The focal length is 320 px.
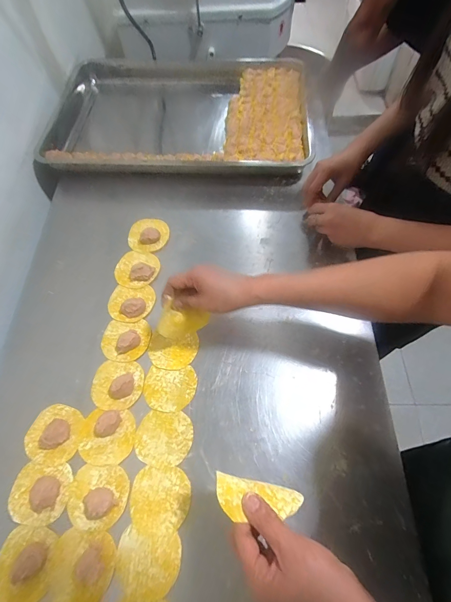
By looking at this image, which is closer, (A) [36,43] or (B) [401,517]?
(B) [401,517]

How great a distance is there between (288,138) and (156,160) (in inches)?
11.48

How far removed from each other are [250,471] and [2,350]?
0.441 m

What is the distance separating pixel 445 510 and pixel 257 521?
30.5 centimetres

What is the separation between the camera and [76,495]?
1.424 feet

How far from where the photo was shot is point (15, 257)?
2.075 ft

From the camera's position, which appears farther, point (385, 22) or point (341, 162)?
point (385, 22)

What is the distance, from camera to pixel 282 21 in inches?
37.70

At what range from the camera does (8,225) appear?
0.651 meters

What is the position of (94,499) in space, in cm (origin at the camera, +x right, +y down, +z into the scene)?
(-16.7, 25.3, 41.1)

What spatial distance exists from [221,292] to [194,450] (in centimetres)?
22.9

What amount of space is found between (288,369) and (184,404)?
0.169 m

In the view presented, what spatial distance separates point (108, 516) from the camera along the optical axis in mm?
421

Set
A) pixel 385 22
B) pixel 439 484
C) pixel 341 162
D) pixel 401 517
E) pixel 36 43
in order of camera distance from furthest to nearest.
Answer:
pixel 385 22 > pixel 36 43 > pixel 341 162 > pixel 439 484 > pixel 401 517

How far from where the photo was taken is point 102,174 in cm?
70.7

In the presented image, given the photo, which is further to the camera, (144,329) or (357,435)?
(144,329)

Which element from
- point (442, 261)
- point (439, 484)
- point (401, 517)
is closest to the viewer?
point (442, 261)

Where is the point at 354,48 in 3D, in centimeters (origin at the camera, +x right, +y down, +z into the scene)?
(41.3, -80.5, 102.9)

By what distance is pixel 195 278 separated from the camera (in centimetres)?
42.6

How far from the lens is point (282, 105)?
30.74 inches

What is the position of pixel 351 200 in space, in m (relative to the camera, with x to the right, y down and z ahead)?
(0.676, -0.538, 1.733)

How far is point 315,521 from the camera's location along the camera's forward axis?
0.416 m

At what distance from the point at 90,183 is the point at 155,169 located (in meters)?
0.147
